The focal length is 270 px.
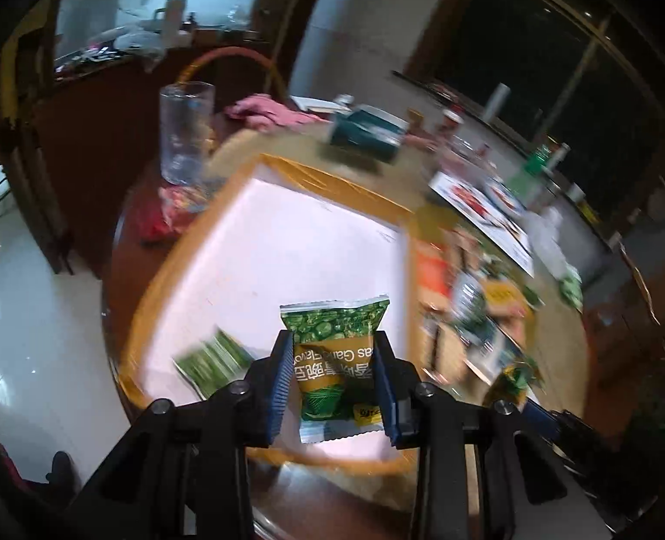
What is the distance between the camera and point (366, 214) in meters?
0.35

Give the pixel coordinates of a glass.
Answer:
[184,133]

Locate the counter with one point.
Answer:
[417, 169]

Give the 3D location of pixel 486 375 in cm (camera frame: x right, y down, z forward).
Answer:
(18.3, 12.5, 26.1)

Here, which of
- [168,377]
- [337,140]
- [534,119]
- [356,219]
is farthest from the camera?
[534,119]

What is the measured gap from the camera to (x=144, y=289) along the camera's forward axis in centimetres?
23.5

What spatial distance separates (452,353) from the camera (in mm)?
255

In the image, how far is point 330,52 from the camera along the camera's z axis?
133.5 centimetres

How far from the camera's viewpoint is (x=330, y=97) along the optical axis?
1552 millimetres

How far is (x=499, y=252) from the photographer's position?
1.548 ft

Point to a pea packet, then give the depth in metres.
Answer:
(336,355), 0.116 metres

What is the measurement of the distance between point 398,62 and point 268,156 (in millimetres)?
1517

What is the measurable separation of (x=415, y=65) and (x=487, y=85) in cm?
44.6

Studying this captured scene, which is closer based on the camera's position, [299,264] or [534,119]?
[299,264]

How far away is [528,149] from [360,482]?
1.79 m

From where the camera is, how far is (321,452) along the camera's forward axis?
0.563ft

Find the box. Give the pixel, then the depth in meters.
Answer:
(334, 186), 0.336 meters

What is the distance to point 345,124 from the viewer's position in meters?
0.43

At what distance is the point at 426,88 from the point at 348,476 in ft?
5.67

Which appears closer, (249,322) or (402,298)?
(249,322)

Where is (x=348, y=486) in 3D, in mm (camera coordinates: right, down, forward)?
(15, 198, 185)
